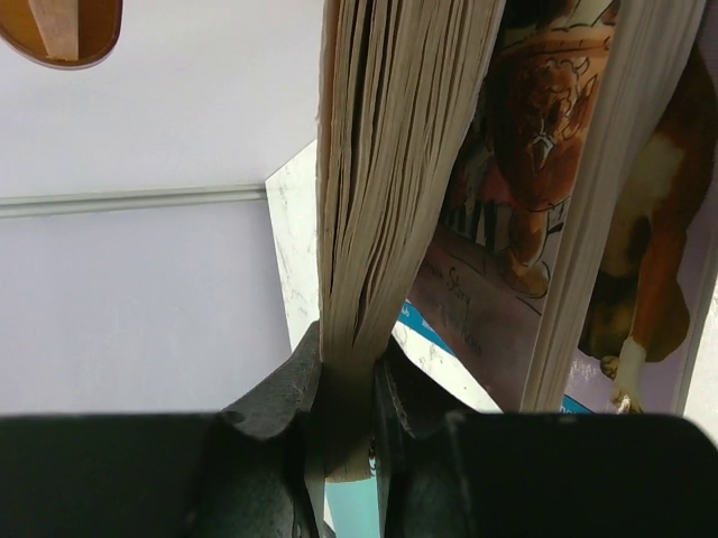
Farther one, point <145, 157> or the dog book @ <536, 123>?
Point <145, 157> is the farther one.
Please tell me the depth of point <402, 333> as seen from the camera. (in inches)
It's about 20.6 in away.
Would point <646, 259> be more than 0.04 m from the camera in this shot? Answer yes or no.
yes
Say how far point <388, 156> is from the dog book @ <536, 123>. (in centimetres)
The distance is about 3.8 cm.
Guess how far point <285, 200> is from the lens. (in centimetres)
About 80.7 cm.
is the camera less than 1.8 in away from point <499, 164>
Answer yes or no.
no
